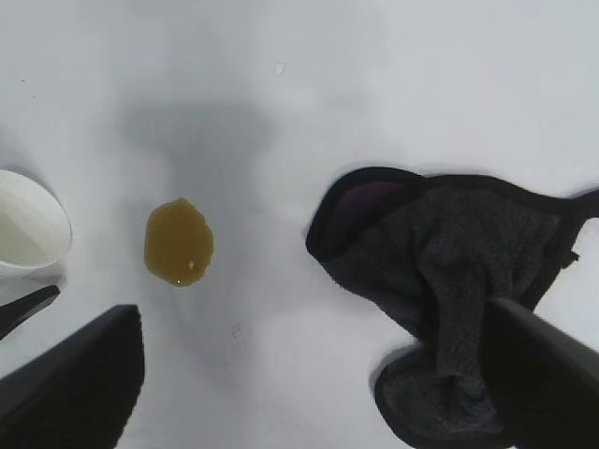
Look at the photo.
Question: Hey, which is nearer the camera, pixel (66, 72) or pixel (370, 18)?
Answer: Pixel (370, 18) is nearer the lens.

Question: Please determine how far apart pixel (66, 72) and pixel (127, 286) are.
Answer: Looks like 15.7 centimeters.

Question: Depth of pixel (127, 286) minus depth of pixel (418, 57)?
Answer: by 4.6 centimeters

Question: Work out how far pixel (160, 289) is from the camera's viewpoint.
Answer: Around 30.7 centimeters.

Question: what is distance of pixel (29, 220) to the camera
Answer: 34.1 centimeters from the camera.

Question: Please determine how far apart pixel (370, 18) and pixel (174, 257) are.
Answer: ~18.5 centimeters

Question: Report the depth value at pixel (174, 257).
Answer: It's about 30.0 centimeters away.

